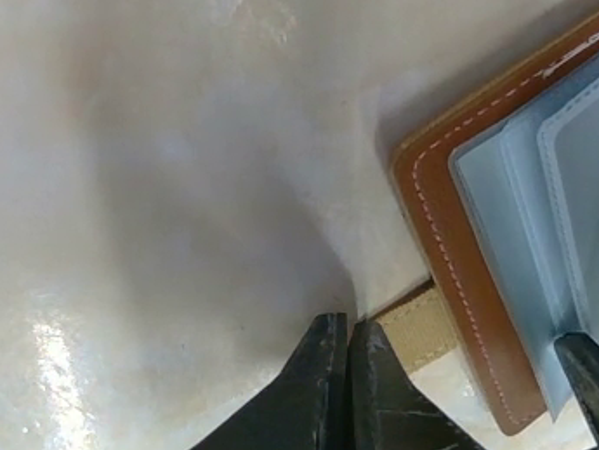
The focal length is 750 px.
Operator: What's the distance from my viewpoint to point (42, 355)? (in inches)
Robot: roughly 5.0 inches
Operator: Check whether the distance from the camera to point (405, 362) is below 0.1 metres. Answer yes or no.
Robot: no
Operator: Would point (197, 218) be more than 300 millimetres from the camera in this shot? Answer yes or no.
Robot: no
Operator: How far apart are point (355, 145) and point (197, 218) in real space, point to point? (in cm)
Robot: roughly 2.9 centimetres
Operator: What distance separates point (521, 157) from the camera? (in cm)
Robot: roughly 13.0 centimetres
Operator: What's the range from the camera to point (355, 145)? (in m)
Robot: roughly 0.128 metres
